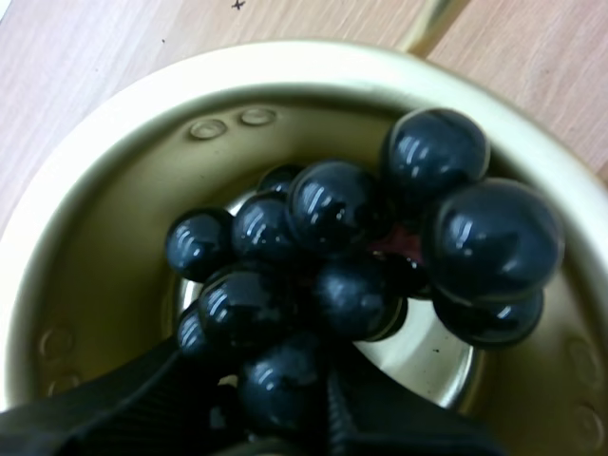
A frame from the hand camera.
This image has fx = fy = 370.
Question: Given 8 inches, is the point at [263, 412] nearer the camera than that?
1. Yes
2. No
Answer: 1

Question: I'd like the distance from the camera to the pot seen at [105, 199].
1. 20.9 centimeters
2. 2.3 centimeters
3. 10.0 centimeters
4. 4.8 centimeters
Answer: 3

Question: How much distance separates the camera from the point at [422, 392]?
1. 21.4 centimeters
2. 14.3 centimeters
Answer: 2

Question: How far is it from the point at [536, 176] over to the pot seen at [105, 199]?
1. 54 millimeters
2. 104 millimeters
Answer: 2

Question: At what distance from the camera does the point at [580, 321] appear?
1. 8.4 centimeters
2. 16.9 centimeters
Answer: 1

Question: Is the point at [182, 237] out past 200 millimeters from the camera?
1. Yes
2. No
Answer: 2

